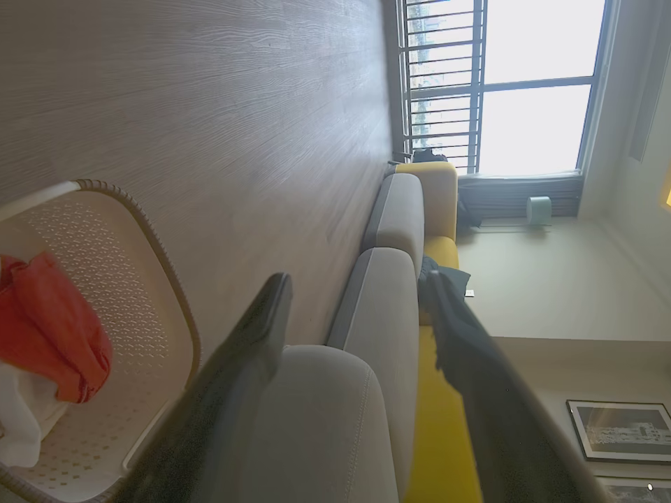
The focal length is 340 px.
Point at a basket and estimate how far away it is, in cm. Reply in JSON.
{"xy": [79, 219], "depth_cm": 37.9}
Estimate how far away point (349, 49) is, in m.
1.924
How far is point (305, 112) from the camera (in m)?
1.268
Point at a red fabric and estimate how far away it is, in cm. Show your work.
Pixel: (29, 320)
Edge pixels: (13, 364), (70, 281)
Span in the image = sqrt((70 - 13)^2 + (364 - 281)^2) = 101 px
Real span: about 10.7 cm
Depth = focal length * real span / span in the image = 340 * 10.7 / 101 = 36.0 cm
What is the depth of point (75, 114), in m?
0.455
